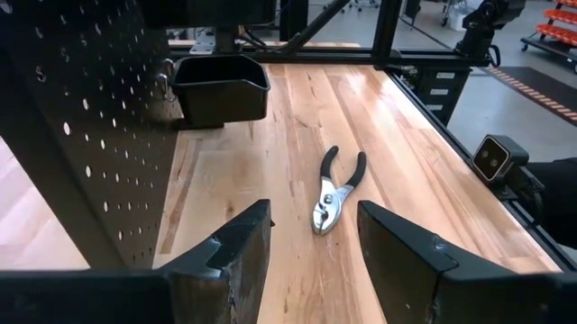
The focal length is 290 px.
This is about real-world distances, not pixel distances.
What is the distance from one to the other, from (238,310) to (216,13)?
0.750 feet

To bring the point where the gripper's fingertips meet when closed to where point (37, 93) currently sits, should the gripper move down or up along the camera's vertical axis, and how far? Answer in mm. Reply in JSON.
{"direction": "up", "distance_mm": 47}

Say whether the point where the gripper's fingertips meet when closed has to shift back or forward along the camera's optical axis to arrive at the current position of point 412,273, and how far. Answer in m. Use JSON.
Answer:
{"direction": "back", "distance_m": 0.040}

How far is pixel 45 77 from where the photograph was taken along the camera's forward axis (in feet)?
0.385

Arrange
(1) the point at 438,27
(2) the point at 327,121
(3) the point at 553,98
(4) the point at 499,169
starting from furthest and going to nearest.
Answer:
(1) the point at 438,27 > (3) the point at 553,98 > (2) the point at 327,121 > (4) the point at 499,169

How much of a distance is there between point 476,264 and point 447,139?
0.429m

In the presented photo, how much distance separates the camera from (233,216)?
30.2 centimetres

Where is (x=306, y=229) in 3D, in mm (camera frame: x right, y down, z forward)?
(15, 64, 292)

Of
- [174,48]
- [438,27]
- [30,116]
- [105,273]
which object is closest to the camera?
[105,273]

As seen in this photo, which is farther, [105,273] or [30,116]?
[30,116]

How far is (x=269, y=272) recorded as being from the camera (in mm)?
251

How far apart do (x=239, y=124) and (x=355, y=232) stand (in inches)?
9.79

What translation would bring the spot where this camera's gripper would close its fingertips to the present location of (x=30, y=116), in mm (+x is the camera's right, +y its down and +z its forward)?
(-111, -38, 2)

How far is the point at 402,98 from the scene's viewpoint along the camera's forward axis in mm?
551

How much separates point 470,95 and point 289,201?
221.6 centimetres

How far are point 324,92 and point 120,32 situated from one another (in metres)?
0.398

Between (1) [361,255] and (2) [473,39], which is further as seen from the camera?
(2) [473,39]

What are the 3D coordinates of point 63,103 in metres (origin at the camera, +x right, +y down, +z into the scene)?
(-0.101, -0.028, 0.128)

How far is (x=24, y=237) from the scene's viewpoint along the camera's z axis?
27.1 centimetres

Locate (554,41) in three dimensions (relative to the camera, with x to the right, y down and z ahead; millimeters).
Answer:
(2511, -1181, 2767)

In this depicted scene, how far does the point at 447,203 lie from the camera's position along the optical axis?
13.00 inches

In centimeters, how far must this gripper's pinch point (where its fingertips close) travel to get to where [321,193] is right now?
21.6

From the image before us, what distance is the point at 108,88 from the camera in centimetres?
18.1

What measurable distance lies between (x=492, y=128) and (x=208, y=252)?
6.708 feet

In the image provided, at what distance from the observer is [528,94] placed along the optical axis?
2.116m

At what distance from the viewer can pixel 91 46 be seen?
0.161 m
